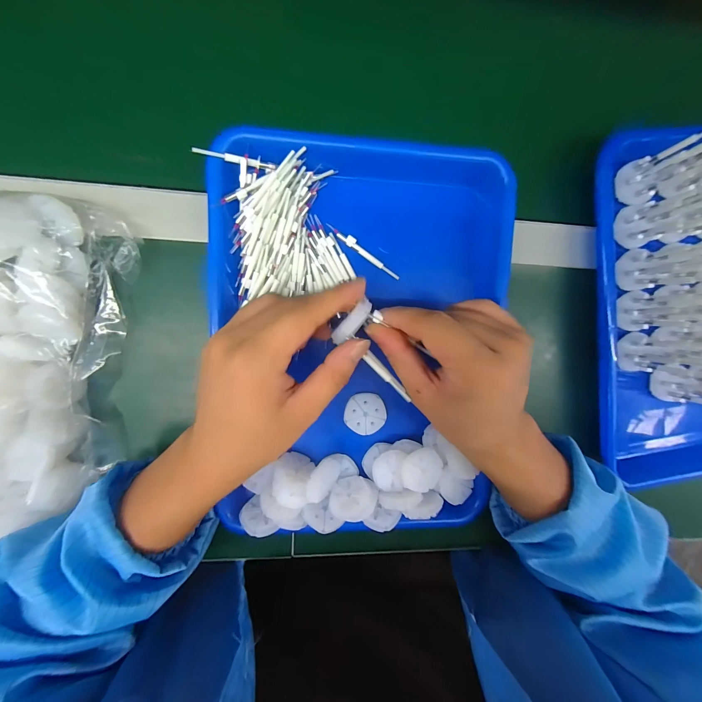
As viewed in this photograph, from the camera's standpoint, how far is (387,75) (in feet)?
2.09

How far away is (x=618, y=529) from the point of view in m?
0.23

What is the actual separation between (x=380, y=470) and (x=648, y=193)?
34.5cm

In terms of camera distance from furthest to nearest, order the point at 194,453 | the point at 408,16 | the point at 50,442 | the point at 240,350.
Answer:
the point at 408,16 > the point at 50,442 > the point at 194,453 > the point at 240,350

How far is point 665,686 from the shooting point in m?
0.19

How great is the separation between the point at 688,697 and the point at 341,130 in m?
0.92

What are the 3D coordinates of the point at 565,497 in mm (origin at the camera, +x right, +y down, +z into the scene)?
(162, 111, 226)

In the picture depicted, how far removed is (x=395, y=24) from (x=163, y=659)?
973 millimetres

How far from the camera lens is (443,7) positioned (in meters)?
0.57

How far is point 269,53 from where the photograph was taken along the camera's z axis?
571mm

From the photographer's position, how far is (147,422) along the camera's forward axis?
27.6cm

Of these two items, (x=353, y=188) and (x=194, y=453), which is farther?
(x=353, y=188)

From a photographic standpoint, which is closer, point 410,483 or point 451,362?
point 451,362

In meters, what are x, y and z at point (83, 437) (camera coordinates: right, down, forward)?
(-0.225, 0.073, 0.250)

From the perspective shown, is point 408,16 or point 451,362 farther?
point 408,16

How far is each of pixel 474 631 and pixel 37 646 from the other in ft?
0.97

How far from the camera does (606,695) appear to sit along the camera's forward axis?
188 mm

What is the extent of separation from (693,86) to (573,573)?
0.84 m

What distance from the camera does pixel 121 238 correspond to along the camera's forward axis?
240mm

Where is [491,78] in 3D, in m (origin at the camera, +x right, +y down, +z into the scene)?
(0.287, -0.554, 0.607)

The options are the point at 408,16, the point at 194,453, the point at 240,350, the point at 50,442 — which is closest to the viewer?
the point at 240,350

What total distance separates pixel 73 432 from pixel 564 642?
414 mm

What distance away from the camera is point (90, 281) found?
0.766ft
